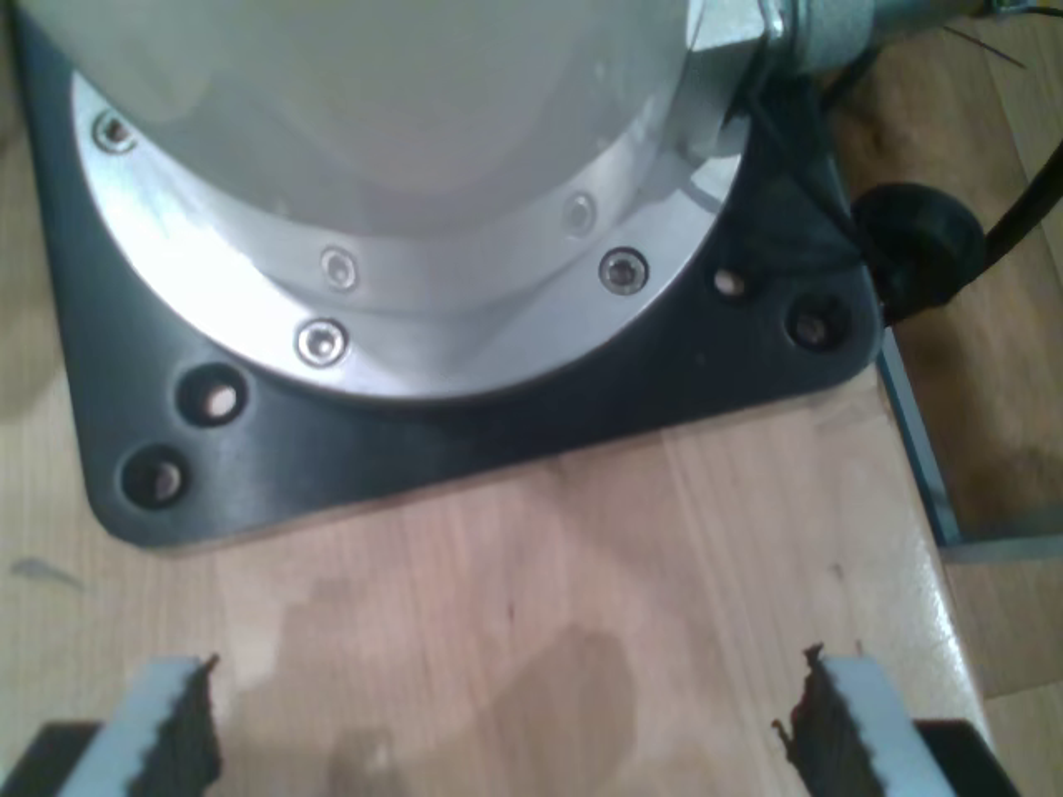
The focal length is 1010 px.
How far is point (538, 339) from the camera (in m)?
0.178
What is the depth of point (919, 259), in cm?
19.4
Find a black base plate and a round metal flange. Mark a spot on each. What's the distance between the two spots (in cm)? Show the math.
Black base plate: pixel (301, 452), depth ≈ 18.5 cm
Round metal flange: pixel (467, 327), depth ≈ 17.8 cm
Difference in the image plane ≈ 3.8 cm
Depth difference = 18.5 − 17.8 = 0.7 cm
Total distance = √(difference in the image plane² + depth difference²) = √(3.8² + 0.7²) = 3.9 cm
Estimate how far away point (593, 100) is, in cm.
13.0
